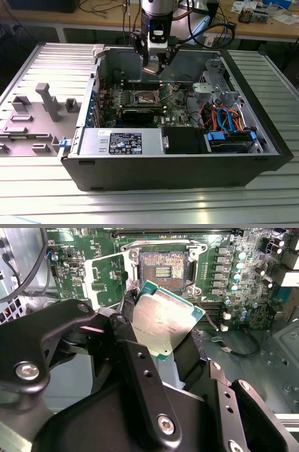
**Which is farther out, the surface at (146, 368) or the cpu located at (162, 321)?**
cpu located at (162, 321)

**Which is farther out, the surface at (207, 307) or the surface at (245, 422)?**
surface at (207, 307)

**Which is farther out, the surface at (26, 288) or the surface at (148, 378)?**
surface at (26, 288)

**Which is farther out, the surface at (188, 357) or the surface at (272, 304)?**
surface at (272, 304)

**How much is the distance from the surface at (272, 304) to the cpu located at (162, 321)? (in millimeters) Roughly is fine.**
217

